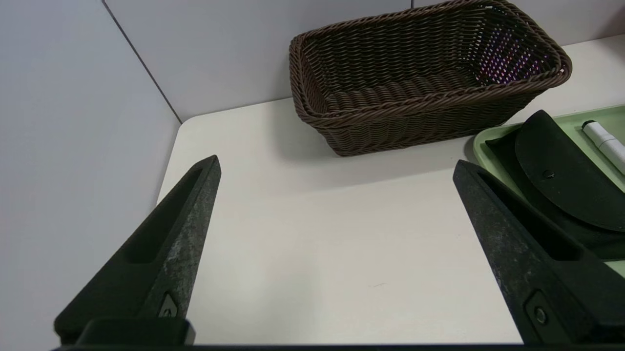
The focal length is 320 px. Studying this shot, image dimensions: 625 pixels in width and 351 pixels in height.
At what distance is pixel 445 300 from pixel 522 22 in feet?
1.12

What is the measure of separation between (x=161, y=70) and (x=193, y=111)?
0.279 feet

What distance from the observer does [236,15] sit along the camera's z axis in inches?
17.05

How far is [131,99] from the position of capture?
1.426 ft

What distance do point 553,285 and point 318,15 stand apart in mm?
447

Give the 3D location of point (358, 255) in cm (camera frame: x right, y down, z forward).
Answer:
(5.2, 8.8, 33.8)

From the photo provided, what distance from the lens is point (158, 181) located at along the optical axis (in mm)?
466

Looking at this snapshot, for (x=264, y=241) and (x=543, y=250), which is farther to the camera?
(x=264, y=241)

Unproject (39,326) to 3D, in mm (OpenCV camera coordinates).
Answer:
(-225, 127, 260)

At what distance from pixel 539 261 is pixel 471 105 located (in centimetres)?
30.4

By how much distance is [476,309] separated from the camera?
0.935ft

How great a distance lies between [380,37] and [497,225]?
0.42 metres

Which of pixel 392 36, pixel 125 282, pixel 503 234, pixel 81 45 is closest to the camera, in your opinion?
pixel 125 282

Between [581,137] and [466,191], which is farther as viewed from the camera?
[581,137]

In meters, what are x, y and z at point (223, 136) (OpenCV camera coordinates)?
(-0.137, -0.060, 0.506)

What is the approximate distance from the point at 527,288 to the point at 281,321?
27.2 centimetres

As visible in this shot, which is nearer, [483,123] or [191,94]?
[483,123]

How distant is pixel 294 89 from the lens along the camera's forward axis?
37.3 centimetres

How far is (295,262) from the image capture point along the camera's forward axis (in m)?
0.35

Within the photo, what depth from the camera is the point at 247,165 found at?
0.45 metres

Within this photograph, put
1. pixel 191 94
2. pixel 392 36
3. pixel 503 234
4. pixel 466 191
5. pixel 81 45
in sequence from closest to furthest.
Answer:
pixel 503 234 → pixel 466 191 → pixel 81 45 → pixel 392 36 → pixel 191 94

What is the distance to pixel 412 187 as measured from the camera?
37.9cm

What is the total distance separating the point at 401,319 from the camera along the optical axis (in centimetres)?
29.2
